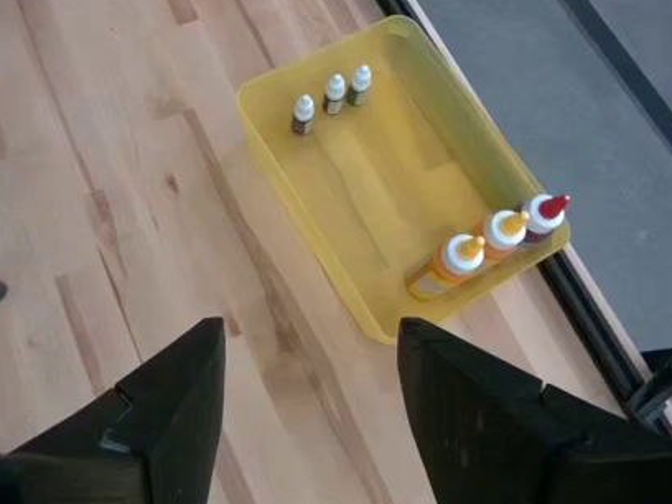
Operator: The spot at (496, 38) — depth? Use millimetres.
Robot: 1692 millimetres from the camera.
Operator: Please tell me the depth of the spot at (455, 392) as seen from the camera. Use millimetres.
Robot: Approximately 89 millimetres.
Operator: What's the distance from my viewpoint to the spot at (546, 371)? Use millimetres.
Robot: The spot at (546, 371) sits about 490 millimetres away.
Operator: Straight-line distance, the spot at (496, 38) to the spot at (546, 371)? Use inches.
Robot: It's about 57 inches.
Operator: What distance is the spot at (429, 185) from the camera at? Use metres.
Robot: It's 0.53 metres away.
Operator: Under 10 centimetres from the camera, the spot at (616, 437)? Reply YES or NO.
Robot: YES
